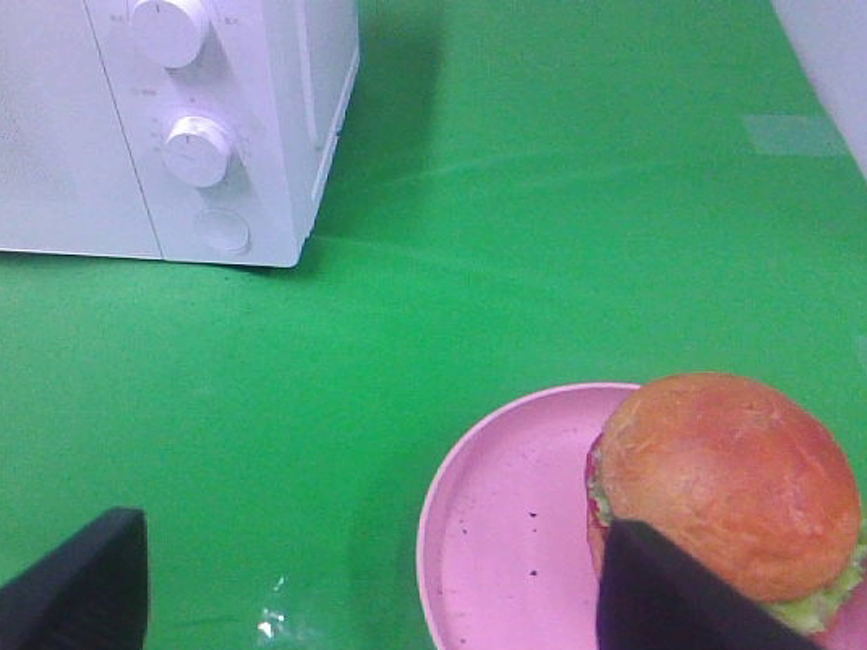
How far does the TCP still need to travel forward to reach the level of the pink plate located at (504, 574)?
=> It's 222 millimetres.
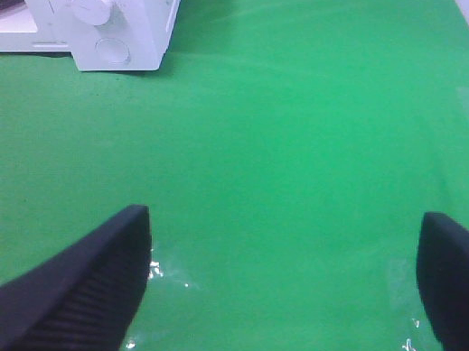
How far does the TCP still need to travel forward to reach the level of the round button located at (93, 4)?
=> It's 350 millimetres.
